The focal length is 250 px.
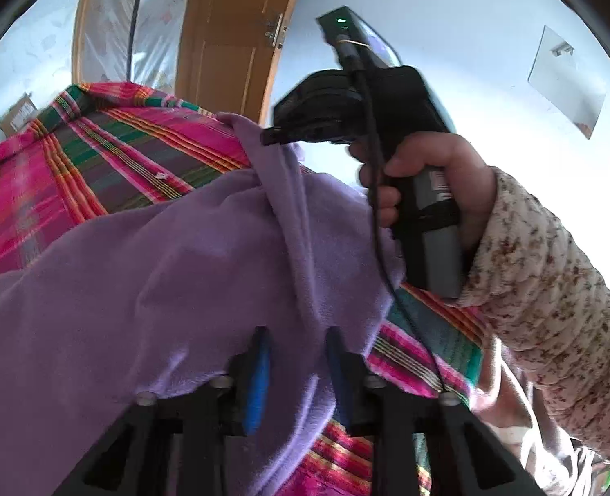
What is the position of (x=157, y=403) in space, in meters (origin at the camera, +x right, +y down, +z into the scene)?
(-0.048, 0.049, 0.059)

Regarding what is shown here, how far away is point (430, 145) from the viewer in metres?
0.123

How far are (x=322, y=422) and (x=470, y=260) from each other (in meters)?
0.129

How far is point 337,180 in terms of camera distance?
263mm

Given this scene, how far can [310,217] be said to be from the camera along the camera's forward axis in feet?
0.657

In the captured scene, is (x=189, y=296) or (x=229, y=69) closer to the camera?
(x=189, y=296)

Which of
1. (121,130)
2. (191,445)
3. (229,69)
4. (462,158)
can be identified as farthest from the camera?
(229,69)

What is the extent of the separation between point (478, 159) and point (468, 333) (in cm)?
13.8

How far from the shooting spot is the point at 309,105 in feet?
0.466

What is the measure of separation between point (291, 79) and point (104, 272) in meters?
1.447

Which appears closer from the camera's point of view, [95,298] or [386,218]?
[95,298]

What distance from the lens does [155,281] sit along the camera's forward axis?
0.367 feet

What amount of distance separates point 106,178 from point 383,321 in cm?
28.3

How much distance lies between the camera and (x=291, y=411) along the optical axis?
0.313 feet

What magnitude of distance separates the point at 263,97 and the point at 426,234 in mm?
1162

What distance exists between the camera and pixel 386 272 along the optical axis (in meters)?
0.177

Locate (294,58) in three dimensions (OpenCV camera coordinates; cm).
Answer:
(-5.0, -105.1, 109.5)

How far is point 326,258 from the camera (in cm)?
17.4

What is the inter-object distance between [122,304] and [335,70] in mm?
179

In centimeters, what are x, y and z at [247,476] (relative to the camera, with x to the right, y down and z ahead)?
(-2.4, 9.6, 7.1)

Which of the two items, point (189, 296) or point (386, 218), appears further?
point (386, 218)

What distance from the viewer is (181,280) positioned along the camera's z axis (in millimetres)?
119

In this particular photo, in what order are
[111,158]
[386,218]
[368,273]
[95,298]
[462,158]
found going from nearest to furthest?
[95,298] < [462,158] < [386,218] < [368,273] < [111,158]
